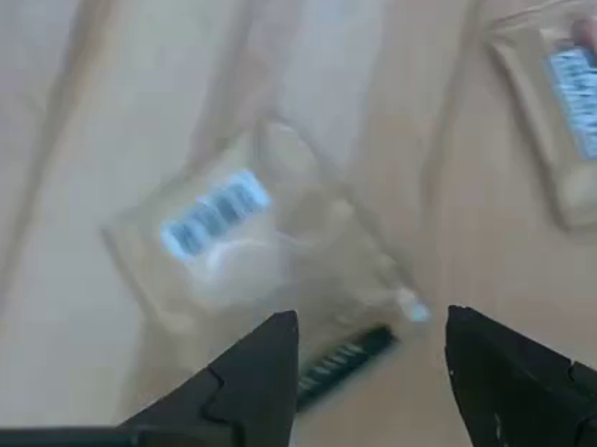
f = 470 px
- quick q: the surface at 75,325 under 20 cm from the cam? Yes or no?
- yes
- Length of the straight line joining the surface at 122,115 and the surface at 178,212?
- 3.5 cm
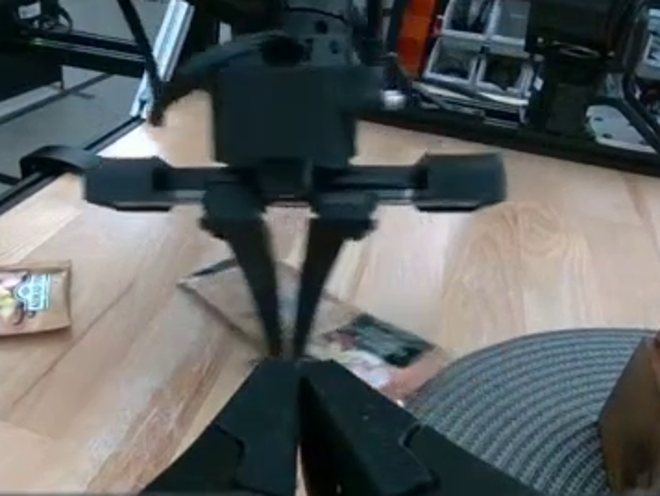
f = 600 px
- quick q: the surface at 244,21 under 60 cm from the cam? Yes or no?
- yes
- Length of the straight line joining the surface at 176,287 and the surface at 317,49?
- 15.0 cm
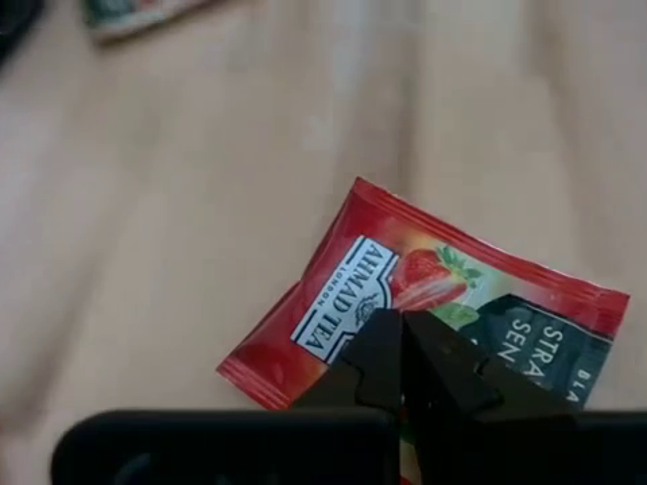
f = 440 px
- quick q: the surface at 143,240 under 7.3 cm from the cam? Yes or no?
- no
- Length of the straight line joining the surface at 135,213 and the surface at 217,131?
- 3.1 cm
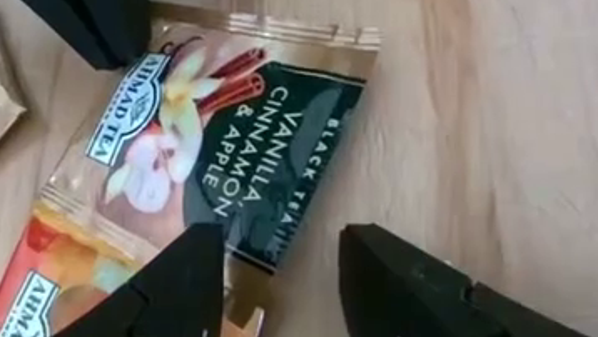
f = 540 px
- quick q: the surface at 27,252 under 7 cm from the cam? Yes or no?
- no
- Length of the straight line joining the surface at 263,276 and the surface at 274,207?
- 1.5 cm
